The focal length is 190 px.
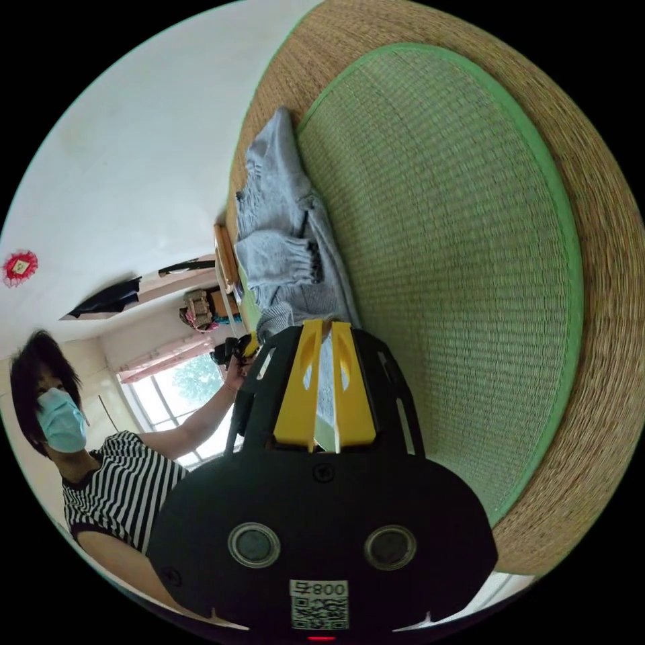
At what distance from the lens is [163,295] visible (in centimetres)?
157.6

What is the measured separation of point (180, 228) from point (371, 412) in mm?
971

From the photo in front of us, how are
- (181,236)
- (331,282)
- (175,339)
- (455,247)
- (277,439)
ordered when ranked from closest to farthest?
(277,439) < (455,247) < (331,282) < (181,236) < (175,339)

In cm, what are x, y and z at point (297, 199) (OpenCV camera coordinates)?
(-2.6, -13.1, 16.4)

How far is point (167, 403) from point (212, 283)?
236.8cm

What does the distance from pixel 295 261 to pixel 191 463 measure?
476.9cm

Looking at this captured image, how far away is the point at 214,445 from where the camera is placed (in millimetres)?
3075

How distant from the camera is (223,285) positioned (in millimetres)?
1008

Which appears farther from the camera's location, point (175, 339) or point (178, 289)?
point (175, 339)

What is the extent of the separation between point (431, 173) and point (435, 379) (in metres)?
0.146

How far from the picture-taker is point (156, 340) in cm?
219.8

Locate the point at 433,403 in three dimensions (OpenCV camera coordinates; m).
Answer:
(0.093, 0.063, 0.137)

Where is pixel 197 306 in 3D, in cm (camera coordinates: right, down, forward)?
(-149.3, -26.4, 193.5)

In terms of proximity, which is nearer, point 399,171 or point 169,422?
point 399,171

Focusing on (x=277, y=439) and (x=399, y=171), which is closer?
(x=277, y=439)

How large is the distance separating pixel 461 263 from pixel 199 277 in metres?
2.250

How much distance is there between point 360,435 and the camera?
0.201 ft

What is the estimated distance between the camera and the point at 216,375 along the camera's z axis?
2990 millimetres

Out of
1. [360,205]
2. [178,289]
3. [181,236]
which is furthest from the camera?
[178,289]

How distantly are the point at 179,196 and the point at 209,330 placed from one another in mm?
1958

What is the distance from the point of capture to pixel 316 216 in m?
0.164

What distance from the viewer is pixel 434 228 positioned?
96mm

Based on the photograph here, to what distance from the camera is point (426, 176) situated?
0.084 m
